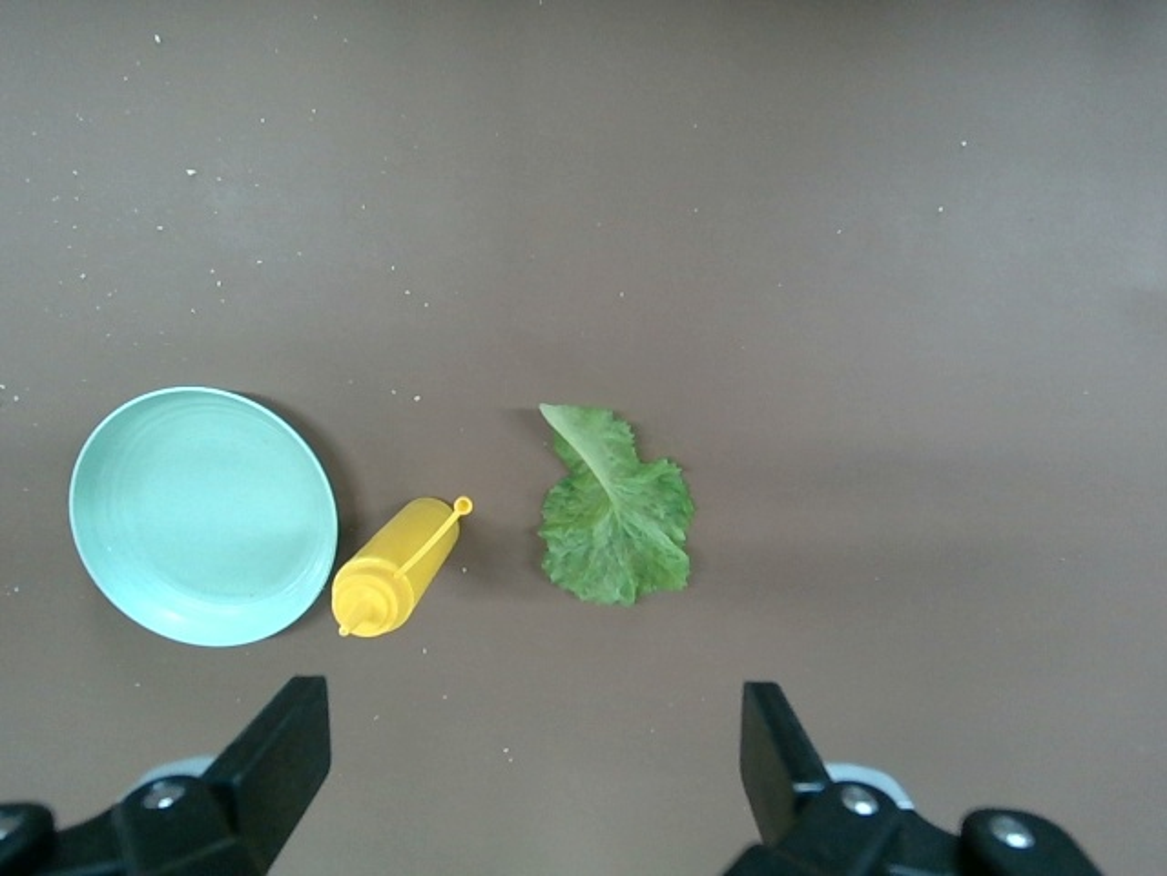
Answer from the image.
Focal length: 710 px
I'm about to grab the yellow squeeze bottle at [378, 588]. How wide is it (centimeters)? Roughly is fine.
4 centimeters.

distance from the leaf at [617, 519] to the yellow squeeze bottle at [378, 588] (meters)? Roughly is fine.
0.19 meters.

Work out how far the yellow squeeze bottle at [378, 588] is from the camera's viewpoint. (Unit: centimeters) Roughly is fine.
39 centimeters.

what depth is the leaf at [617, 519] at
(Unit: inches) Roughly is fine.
21 inches.

